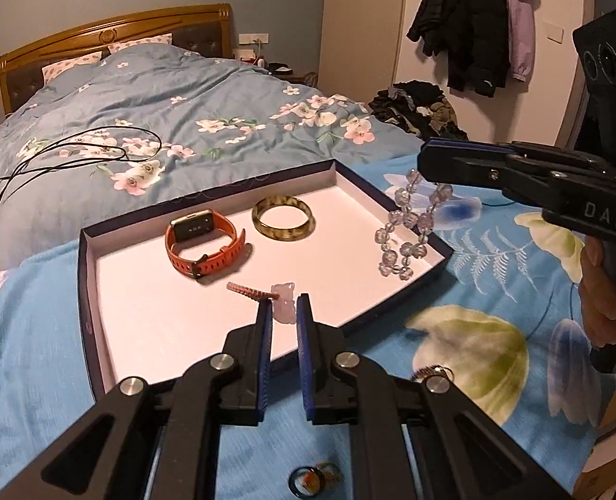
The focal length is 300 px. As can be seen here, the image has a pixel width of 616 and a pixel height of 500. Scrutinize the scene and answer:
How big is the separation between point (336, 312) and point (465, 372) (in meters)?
0.12

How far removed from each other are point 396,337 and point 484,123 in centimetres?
164.4

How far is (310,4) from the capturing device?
6.145 ft

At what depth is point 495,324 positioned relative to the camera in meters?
0.23

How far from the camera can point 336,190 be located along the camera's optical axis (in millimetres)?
359

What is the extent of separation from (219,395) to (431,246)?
0.825ft

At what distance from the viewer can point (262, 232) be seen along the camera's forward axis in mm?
284

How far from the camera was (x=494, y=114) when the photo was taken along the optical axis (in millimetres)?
1248

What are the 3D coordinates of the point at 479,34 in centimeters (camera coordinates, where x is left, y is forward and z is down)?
(-84.2, 92.6, -97.5)

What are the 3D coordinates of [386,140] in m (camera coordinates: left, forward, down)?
(-0.208, 0.712, -0.281)

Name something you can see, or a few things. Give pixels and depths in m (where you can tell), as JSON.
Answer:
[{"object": "black cable", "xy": [89, 153]}, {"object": "brown-green bangle", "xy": [283, 218]}, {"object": "orange smartwatch", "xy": [204, 247]}, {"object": "pale pink pendant", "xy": [284, 302], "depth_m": 0.138}, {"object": "clear bead bracelet", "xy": [408, 225]}, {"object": "blue floral cloth", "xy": [17, 373]}]

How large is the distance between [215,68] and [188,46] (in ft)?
2.54

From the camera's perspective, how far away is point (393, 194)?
36.7 centimetres

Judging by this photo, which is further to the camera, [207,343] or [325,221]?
[325,221]

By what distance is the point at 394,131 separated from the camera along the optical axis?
2.455ft

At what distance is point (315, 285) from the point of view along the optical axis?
0.25 meters

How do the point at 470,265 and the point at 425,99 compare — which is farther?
the point at 425,99

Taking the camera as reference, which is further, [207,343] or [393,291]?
[393,291]
